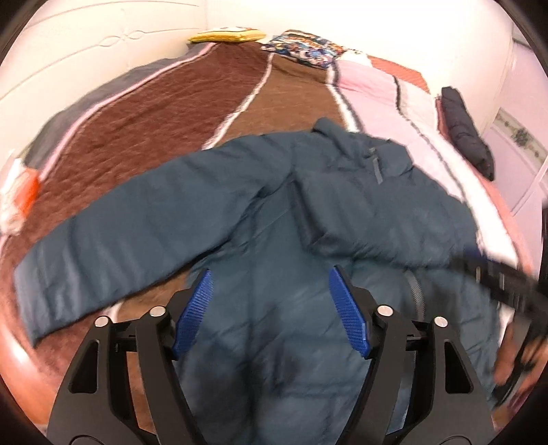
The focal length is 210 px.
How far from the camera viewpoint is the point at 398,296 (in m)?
0.198

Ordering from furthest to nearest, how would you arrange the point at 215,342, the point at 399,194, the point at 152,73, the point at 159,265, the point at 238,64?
the point at 238,64 > the point at 152,73 > the point at 399,194 > the point at 159,265 > the point at 215,342

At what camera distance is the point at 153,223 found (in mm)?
205

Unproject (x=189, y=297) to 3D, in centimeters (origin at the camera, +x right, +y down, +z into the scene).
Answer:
(-3.6, 3.5, 8.3)

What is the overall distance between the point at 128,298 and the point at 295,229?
205mm

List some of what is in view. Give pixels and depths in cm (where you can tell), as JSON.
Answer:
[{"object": "striped blanket", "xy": [164, 113], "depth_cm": 39.8}, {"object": "yellow cushion", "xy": [228, 35]}, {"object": "dark folded garment", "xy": [468, 137]}, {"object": "patterned pillow", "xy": [307, 48], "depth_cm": 78.8}]

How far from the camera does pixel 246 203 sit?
0.738ft

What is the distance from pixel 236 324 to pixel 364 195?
22.1cm

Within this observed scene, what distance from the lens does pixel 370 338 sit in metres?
0.061

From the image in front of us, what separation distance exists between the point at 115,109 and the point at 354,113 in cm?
69.9

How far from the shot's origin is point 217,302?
0.568 feet

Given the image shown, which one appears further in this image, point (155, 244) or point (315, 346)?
point (155, 244)

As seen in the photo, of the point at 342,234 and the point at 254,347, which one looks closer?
the point at 254,347

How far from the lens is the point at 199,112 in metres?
0.425

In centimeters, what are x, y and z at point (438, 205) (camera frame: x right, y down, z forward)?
(35.6, -3.1, 33.8)

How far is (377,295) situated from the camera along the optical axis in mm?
196

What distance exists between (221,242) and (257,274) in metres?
0.047

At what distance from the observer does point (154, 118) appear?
1.231ft
